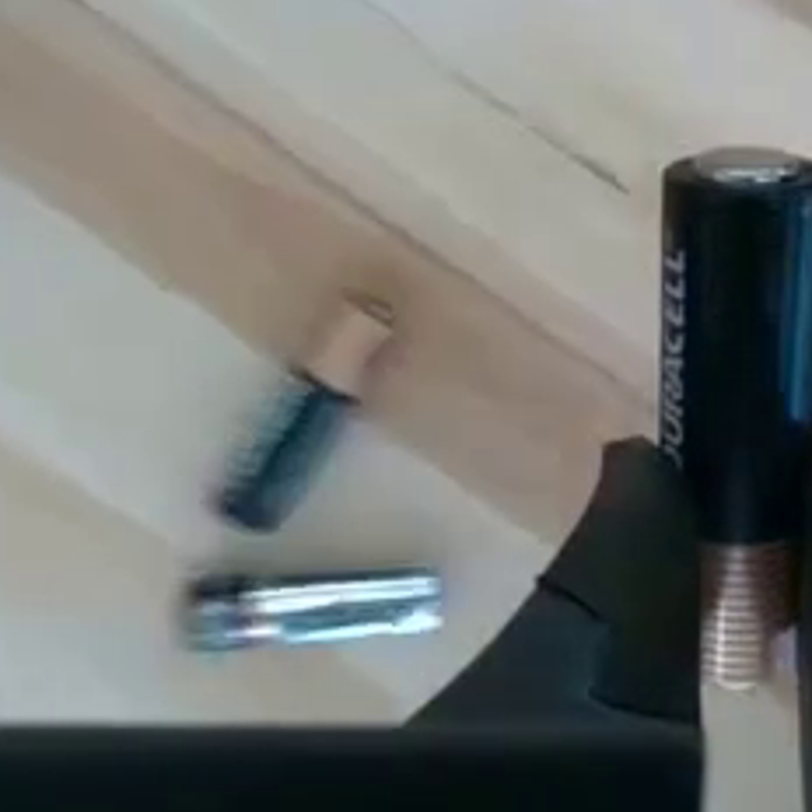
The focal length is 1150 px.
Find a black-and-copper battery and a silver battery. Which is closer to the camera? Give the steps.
Black-and-copper battery: pixel (743, 194), depth ≈ 8.9 cm
Silver battery: pixel (246, 610), depth ≈ 21.6 cm
Depths: 8.9 < 21.6
Answer: black-and-copper battery
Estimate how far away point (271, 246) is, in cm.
21.6
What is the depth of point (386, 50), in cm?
21.1
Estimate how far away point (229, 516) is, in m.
0.22
